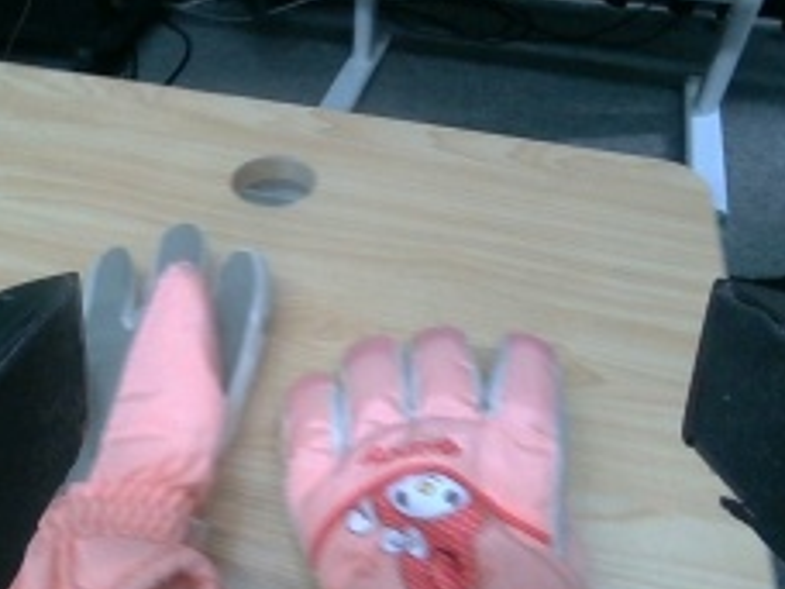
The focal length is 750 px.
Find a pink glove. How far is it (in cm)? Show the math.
Location: (421, 449)
Edges: (304, 549), (561, 503)
Size in the image = sqrt((561 - 304)**2 + (549 - 503)**2) = 261 px
Real size ~ 8.7 cm
Depth = focal length * real size / size in the image = 750 * 8.7 / 261 = 25.0 cm
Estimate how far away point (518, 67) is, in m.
1.73
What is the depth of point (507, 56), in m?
1.77
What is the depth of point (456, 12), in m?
1.95
